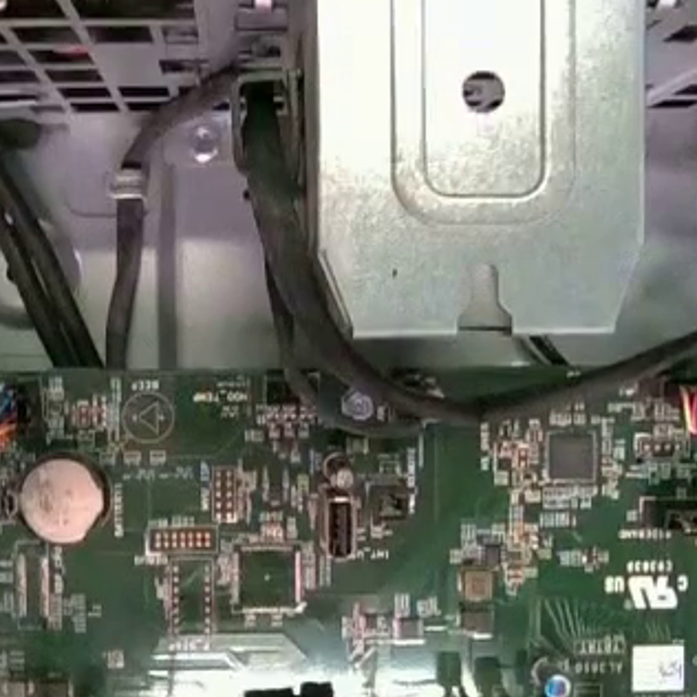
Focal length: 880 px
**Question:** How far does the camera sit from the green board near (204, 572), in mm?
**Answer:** Somewhere near 213 mm.

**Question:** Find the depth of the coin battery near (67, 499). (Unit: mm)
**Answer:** Depth: 206 mm.

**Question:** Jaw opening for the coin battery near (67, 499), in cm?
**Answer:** Probably around 2.0 cm.

